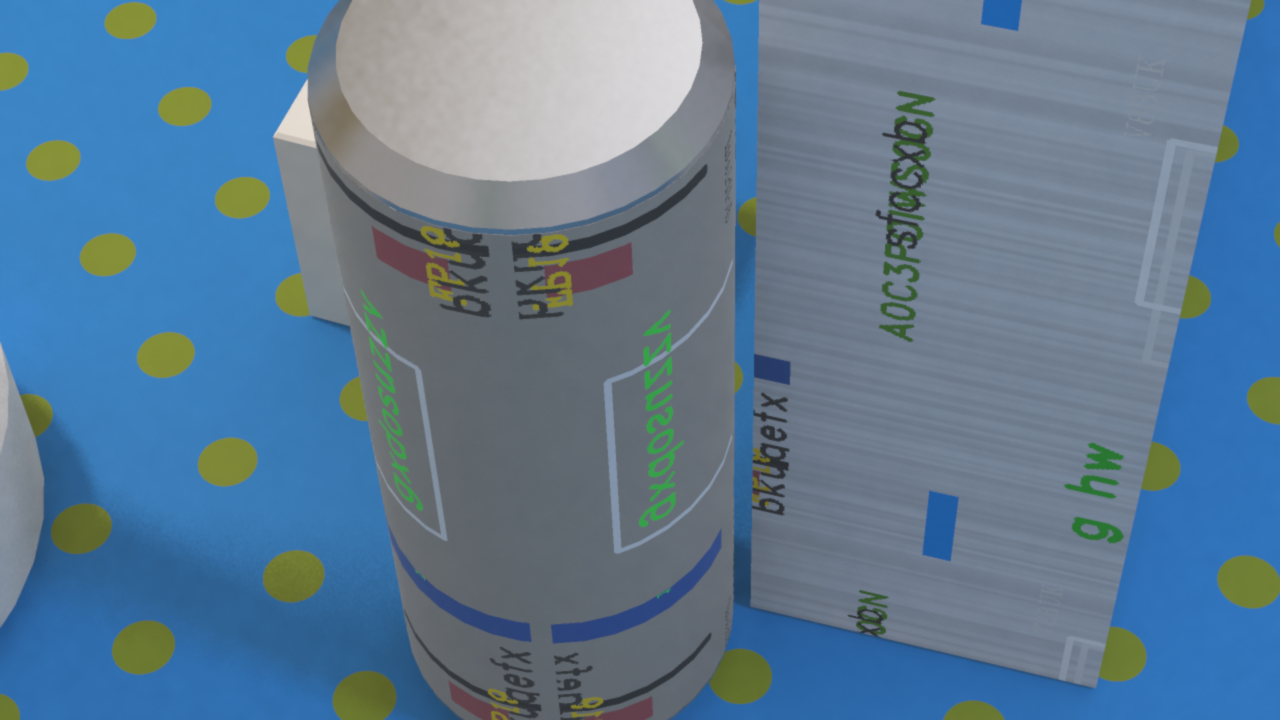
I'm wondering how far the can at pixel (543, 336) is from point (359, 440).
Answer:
The can at pixel (543, 336) lies at a distance from point (359, 440) of about 5.2 inches.
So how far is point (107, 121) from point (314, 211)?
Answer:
The distance of point (107, 121) from point (314, 211) is about 3.0 inches.
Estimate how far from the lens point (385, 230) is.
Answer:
The camera depth at point (385, 230) is 12.2 inches.
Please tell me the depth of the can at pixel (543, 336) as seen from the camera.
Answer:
From where the picture was taken, the can at pixel (543, 336) is about 12.5 inches away.
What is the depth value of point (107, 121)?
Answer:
The picture puts point (107, 121) at a depth of 19.3 inches.
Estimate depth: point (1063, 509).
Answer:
Point (1063, 509) appears at a camera distance of 14.7 inches.
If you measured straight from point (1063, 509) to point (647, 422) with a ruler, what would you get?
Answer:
The real-world distance between point (1063, 509) and point (647, 422) is approximately 2.8 inches.
